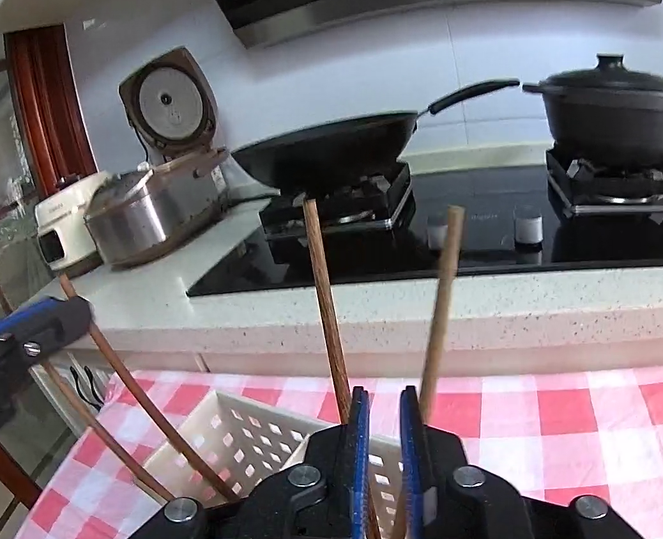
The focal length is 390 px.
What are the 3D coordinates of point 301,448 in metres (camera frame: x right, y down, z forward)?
(-0.018, 0.092, 0.190)

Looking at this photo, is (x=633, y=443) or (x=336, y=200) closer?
(x=633, y=443)

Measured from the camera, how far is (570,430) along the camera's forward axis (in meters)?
0.28

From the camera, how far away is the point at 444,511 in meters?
0.07

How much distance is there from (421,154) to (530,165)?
0.25 m

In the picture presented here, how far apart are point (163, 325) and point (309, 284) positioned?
20.1 cm

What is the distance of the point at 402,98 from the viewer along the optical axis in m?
0.81

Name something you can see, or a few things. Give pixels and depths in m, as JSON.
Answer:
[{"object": "basket", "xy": [248, 438], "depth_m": 0.238}, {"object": "red-checked cloth", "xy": [600, 458], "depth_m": 0.246}, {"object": "wok", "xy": [332, 150], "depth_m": 0.520}, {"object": "lidded pot", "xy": [613, 112], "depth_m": 0.375}, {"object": "counter", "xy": [504, 310], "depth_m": 0.323}]

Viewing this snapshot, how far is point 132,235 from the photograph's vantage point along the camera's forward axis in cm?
72.2

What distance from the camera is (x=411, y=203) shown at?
2.092 ft

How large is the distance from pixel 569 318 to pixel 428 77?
0.66m

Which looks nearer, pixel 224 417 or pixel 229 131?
pixel 224 417

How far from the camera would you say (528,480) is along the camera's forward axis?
256 millimetres

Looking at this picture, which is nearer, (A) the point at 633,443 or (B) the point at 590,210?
(A) the point at 633,443

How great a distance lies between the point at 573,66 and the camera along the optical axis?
64.5 centimetres

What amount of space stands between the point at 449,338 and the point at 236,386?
279 millimetres

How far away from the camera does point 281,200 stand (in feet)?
2.06

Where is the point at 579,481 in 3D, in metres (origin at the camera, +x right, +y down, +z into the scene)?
(0.195, 0.168, 0.236)
